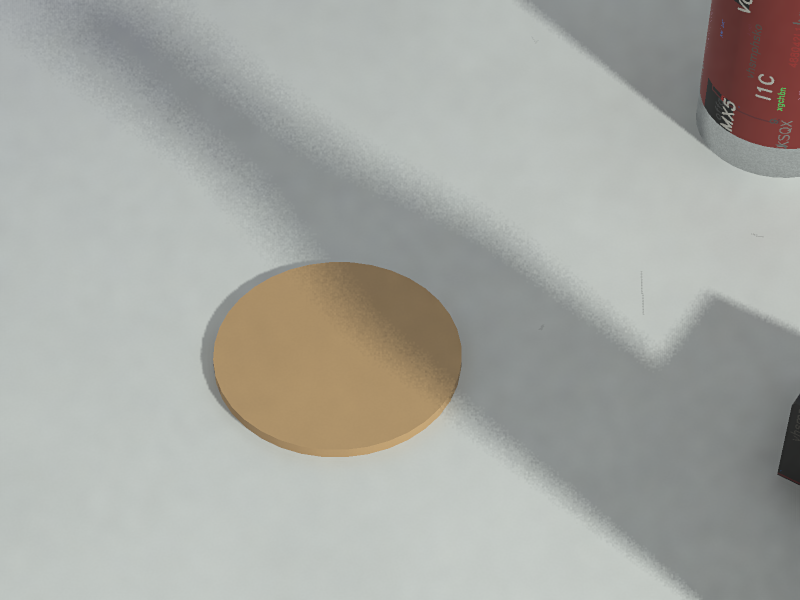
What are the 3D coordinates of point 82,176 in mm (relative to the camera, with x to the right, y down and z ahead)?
(-119, -46, 824)

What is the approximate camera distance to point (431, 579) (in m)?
0.70

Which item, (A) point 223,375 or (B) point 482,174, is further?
(B) point 482,174

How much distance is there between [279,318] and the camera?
0.77 metres

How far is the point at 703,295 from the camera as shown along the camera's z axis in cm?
78.4

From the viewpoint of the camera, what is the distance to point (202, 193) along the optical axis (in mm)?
818

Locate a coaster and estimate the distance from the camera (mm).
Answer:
[337, 359], 758 mm

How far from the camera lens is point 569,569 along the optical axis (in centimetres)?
70.4

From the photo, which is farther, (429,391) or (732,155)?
(732,155)

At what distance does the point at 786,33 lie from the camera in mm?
773

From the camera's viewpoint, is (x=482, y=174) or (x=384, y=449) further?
(x=482, y=174)

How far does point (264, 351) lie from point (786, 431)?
180 mm

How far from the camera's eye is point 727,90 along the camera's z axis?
0.81 metres

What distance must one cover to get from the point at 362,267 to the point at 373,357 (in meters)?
0.04

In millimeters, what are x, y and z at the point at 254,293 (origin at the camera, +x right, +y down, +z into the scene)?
(-51, -2, 779)

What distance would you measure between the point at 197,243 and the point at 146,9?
0.13 m

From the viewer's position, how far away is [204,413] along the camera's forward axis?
0.75 meters

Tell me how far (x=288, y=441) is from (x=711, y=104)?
0.21 meters
